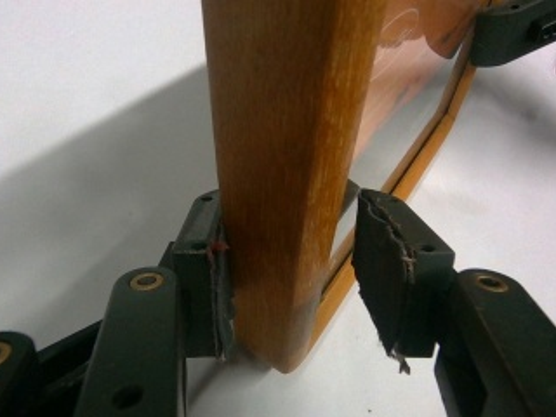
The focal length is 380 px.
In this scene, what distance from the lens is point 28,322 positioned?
10.1 centimetres

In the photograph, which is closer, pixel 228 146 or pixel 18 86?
pixel 228 146

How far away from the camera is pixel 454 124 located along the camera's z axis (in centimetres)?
23.8

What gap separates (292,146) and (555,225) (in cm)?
23.2

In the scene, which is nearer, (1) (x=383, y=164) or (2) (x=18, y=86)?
(2) (x=18, y=86)

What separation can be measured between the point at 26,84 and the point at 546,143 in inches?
12.35

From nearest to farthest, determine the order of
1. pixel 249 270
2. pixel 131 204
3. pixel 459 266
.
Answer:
1. pixel 249 270
2. pixel 131 204
3. pixel 459 266

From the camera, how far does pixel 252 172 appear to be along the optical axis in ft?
0.22

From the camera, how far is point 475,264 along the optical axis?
7.21 inches

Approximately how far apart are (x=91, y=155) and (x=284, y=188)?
0.10 m

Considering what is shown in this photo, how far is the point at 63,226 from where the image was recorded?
11.7cm

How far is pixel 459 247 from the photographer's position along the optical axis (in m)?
0.18

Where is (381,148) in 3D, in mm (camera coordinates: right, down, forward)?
(53, -31, 198)

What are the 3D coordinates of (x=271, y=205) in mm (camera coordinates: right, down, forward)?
(-1, 0, 68)

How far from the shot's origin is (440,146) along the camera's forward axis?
0.22 m

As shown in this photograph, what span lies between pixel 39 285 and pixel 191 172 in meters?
0.07

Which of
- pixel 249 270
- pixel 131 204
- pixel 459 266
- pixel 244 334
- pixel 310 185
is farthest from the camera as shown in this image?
pixel 459 266

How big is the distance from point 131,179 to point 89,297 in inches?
1.74

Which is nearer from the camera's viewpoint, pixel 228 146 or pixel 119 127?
pixel 228 146

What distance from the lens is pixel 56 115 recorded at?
13.3 centimetres

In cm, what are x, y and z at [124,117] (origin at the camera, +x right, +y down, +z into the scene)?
(-6.0, -3.6, 14.4)

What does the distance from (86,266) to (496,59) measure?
0.643 ft

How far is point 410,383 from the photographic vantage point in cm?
14.0
